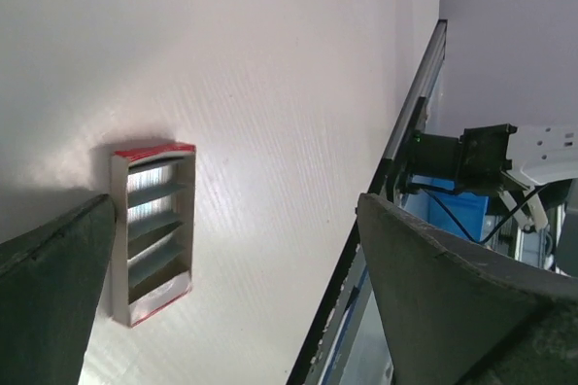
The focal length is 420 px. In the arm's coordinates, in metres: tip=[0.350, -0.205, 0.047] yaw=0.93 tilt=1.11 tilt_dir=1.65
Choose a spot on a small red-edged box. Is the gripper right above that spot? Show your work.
Small red-edged box: at (153, 171)
Where the gripper would land: (161, 186)
Gap right in the picture ≈ -0.003 m
Gap up in the picture ≈ 0.007 m
Picture right, in the arm's axes = (cos(yaw), sin(yaw)) = (cos(0.93), sin(0.93)) = (0.598, 0.802)
Picture up, in the arm's axes = (-sin(yaw), cos(yaw)) = (-0.802, 0.598)
Move = gap right × picture right + gap up × picture up = -0.003 × (0.598, 0.802) + 0.007 × (-0.802, 0.598) = (-0.007, 0.002) m
Goal = tip + move = (0.350, -0.205) + (-0.007, 0.002) = (0.343, -0.203) m
Distance to move = √((-0.007)² + 0.002²) = 0.007 m
Lined up (within 0.02 m)? 0.007 < 0.02, so yes
